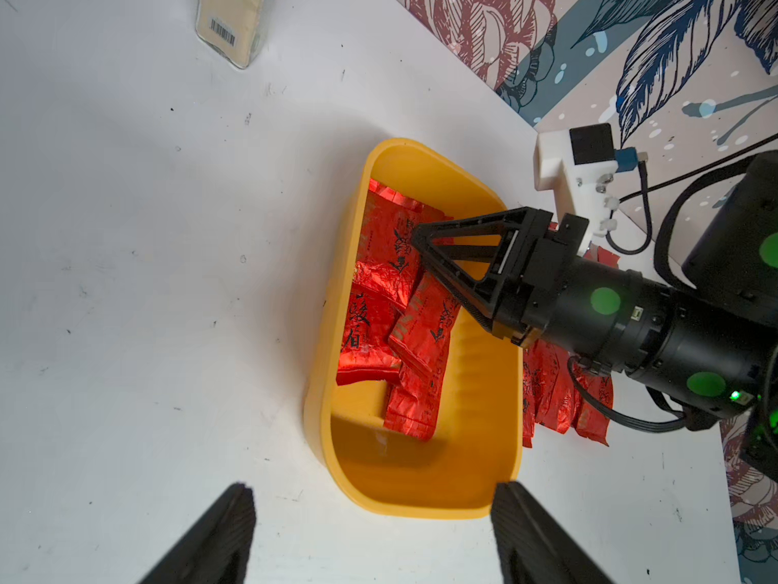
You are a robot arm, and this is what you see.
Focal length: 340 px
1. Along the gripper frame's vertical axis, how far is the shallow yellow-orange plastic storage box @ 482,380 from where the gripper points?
4.0 in down
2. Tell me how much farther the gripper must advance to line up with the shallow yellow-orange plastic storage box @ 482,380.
approximately 6.8 in
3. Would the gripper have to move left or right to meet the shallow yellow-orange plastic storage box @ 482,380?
right
